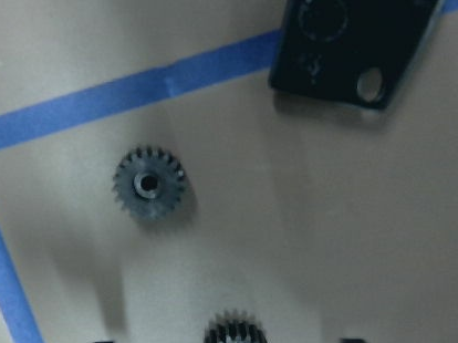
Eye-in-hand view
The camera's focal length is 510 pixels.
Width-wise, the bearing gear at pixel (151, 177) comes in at 0.8 in.
